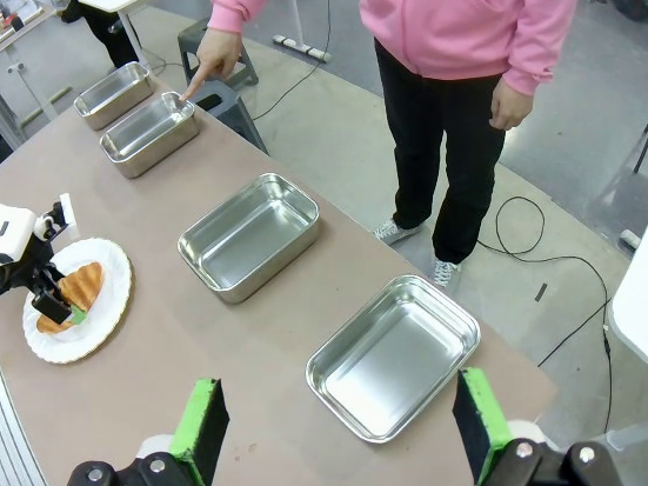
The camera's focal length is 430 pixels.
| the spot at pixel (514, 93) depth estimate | 0.69m |
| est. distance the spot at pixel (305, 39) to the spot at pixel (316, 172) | 1.23m |
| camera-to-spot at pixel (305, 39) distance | 2.62m |
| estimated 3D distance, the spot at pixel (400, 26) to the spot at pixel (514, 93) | 0.25m |
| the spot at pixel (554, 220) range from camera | 1.60m |
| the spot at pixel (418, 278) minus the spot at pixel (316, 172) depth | -1.46m |
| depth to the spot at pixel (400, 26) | 0.75m |
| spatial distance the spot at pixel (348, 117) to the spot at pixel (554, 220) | 1.14m |
